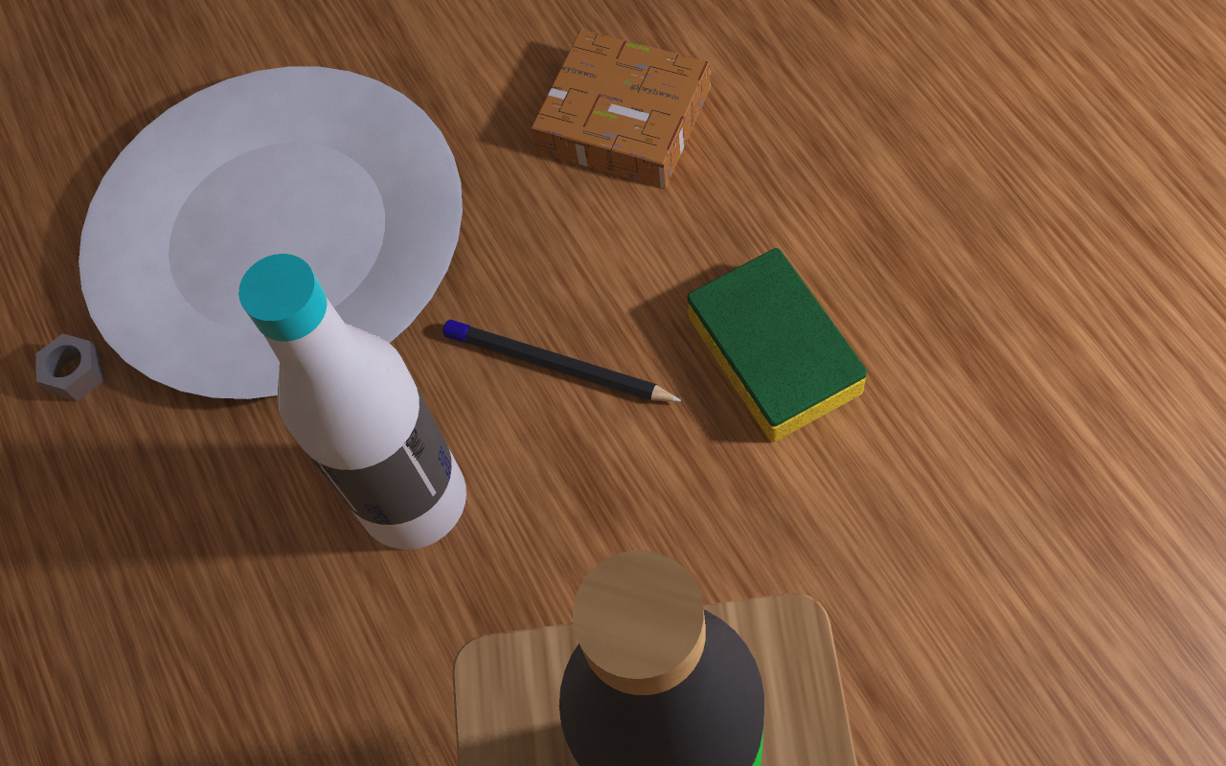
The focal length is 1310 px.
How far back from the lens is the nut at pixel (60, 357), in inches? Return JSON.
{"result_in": 30.2}
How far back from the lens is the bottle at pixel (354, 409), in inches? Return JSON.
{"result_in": 22.3}
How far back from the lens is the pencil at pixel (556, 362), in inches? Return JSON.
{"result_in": 28.9}
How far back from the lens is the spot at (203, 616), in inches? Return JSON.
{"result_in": 27.5}
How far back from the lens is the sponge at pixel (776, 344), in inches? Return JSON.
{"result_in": 27.8}
